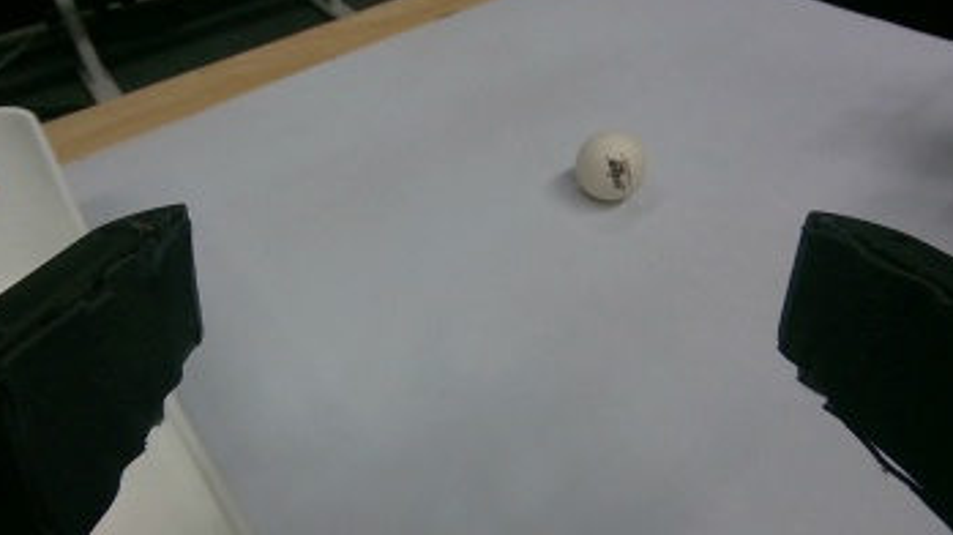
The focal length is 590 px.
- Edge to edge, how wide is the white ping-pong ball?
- About 3.8 centimeters
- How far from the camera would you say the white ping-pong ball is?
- About 32.9 centimeters
